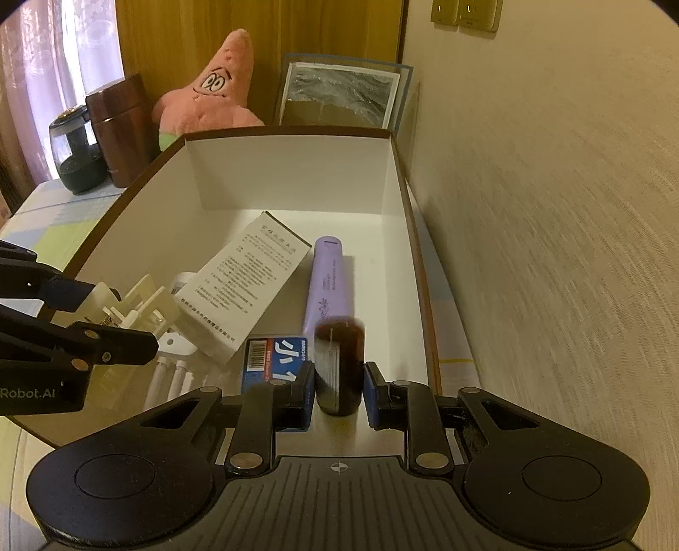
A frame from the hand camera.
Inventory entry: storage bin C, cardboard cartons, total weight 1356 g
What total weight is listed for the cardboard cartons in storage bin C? 1356 g
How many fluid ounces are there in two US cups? 16 fluid ounces
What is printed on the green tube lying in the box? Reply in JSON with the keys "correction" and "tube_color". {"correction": "The tube in the box is purple, not green, and its print is too unclear to read.", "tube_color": "purple"}
At what distance from the camera does pixel (x=590, y=379) appear? Tell me briefly. Roughly 131 mm from the viewpoint.
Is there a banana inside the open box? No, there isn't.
Could you work out the distance between pixel (x=513, y=335) and the beige textured wall at (x=551, y=254)? Tell me briefly. Roughly 73 mm in a straight line.
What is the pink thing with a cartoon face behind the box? It is a plush toy of a pink cartoon starfish.
